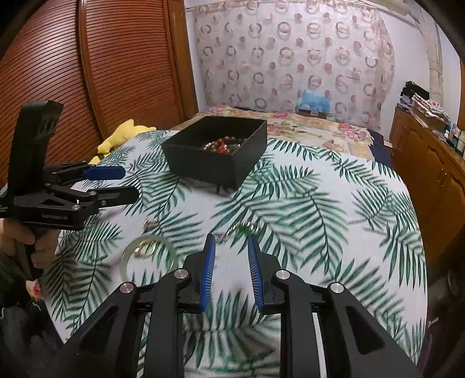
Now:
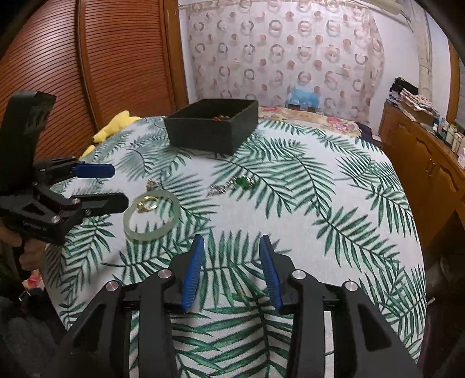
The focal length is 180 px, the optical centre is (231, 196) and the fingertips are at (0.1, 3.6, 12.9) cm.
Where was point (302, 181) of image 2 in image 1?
[312, 226]
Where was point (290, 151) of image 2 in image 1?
[301, 185]
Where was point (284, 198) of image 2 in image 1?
[291, 250]
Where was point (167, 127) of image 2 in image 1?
[165, 154]
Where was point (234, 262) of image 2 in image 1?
[231, 325]
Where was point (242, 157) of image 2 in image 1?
[247, 193]
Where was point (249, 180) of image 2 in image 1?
[253, 226]
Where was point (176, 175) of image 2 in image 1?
[174, 213]
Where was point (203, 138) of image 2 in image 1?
[204, 170]
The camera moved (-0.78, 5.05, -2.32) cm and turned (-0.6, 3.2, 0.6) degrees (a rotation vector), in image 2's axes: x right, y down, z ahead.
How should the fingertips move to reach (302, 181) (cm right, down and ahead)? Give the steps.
Match in image 1: (312, 226)
Lens distortion: too large to triangulate
Depth by eye ≈ 21.3 cm
Right of the camera ≈ 8.9 cm
Down from the camera ≈ -1.9 cm
Offset = (right, down, depth) - fingertips = (8.9, -1.9, 21.3) - (0.1, 3.6, 12.9) = (8.8, -5.5, 8.4) cm
Between the fingers? no
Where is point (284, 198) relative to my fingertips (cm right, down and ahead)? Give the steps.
Match in image 1: (291, 250)
Lens distortion: too large to triangulate
Depth by eye ≈ 19.4 cm
Right of the camera ≈ 5.9 cm
Down from the camera ≈ 0.2 cm
Offset = (right, down, depth) - fingertips = (5.9, 0.2, 19.4) - (0.1, 3.6, 12.9) = (5.8, -3.4, 6.5) cm
Between the fingers? no
